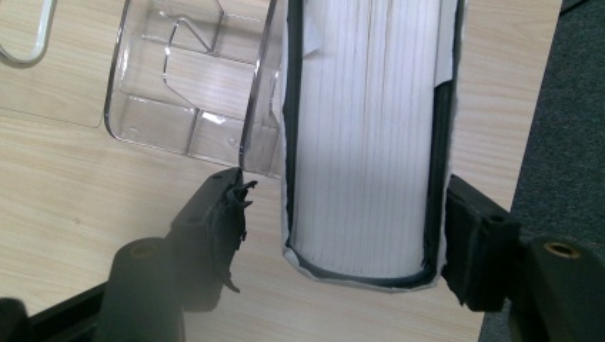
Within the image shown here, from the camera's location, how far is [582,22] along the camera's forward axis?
3.018 feet

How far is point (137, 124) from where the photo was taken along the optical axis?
0.30 m

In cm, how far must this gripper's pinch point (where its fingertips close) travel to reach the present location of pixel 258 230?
19.4

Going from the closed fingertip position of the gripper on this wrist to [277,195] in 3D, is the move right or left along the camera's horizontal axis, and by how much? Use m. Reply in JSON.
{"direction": "left", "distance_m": 0.032}

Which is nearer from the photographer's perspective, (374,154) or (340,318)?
(374,154)

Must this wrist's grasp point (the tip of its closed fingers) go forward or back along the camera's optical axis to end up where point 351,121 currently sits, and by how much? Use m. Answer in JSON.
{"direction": "back", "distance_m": 0.023}

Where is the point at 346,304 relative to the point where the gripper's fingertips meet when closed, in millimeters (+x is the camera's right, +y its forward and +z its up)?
(32, 176, -118)

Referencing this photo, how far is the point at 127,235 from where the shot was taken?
29.9 centimetres

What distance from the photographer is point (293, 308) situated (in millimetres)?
291

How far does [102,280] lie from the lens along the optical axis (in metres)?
0.30

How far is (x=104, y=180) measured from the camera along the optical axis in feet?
0.99

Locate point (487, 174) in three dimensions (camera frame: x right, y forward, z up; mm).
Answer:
(170, 283, -4)

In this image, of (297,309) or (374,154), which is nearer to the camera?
(374,154)

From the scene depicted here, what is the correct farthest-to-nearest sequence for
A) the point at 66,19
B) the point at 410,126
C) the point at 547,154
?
the point at 547,154, the point at 66,19, the point at 410,126

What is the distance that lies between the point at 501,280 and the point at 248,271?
0.25 metres

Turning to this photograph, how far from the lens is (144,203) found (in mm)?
299

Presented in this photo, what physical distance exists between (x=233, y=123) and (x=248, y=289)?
0.522 feet

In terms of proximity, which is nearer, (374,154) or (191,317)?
(374,154)

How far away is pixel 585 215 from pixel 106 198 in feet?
3.94

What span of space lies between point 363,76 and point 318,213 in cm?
4.2

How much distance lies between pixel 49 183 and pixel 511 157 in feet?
1.45

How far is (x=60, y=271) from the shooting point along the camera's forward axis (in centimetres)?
30.3

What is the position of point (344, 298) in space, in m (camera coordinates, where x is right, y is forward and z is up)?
(0.040, 0.289, -0.120)

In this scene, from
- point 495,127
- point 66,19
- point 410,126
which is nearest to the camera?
point 410,126

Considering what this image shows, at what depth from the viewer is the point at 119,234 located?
30.0cm

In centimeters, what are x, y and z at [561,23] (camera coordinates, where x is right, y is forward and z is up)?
(77.9, 92.6, 44.3)

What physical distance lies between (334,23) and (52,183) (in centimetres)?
33.9
